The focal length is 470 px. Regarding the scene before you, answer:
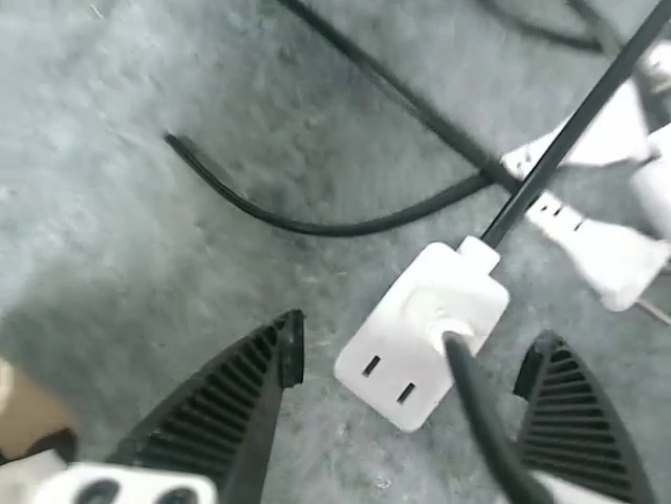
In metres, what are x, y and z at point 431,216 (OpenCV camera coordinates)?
(0.027, -0.011, 0.152)

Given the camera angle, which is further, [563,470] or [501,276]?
[501,276]

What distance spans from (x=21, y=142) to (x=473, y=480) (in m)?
0.193

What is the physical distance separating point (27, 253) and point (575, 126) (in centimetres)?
18.9

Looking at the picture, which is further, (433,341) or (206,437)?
(433,341)

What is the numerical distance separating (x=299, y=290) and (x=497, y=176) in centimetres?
7.3

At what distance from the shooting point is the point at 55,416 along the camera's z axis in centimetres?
16.4

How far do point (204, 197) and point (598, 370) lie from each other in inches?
5.40

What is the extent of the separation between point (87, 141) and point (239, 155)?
5.6 cm

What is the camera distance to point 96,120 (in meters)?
0.169

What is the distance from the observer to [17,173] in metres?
0.171

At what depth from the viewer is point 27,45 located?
174mm

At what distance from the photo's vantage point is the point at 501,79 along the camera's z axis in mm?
153

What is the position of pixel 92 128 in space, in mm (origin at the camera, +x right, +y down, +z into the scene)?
(-90, -44, 169)

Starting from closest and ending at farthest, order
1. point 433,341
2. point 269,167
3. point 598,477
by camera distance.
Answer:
point 598,477 → point 433,341 → point 269,167

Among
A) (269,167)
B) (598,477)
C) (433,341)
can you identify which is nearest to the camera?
(598,477)

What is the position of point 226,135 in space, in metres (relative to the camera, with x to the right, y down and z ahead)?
(-0.041, -0.040, 0.162)

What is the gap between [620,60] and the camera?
14.8cm

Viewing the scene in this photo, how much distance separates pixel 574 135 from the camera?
0.147m

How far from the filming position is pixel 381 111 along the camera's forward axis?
0.156 m

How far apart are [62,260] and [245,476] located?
0.401ft

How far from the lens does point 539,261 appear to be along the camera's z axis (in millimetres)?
147

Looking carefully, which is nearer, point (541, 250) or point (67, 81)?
point (541, 250)
